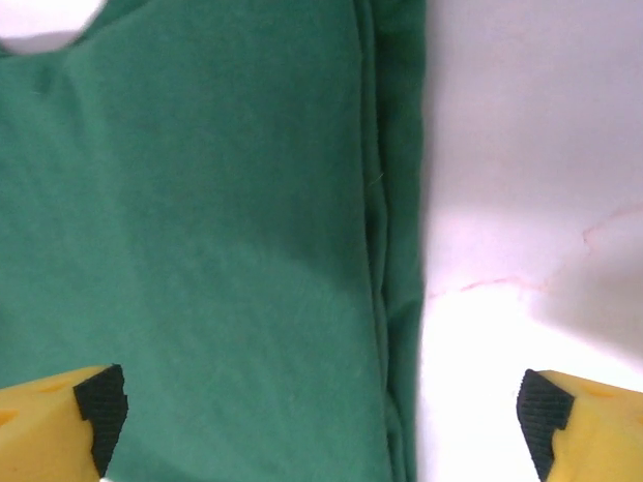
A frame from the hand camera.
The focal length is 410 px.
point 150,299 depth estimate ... 16.4 cm.
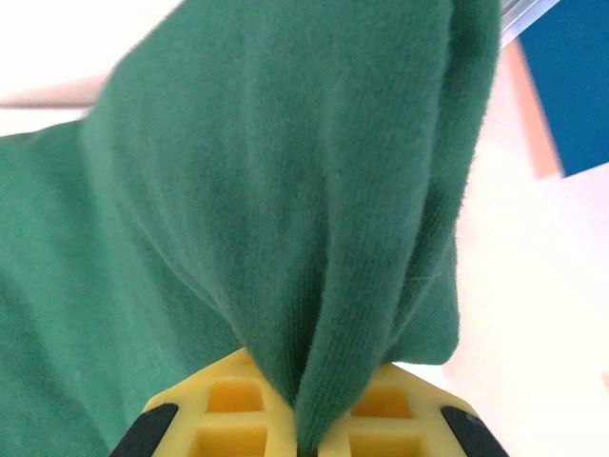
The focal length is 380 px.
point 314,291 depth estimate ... 6.6 cm.
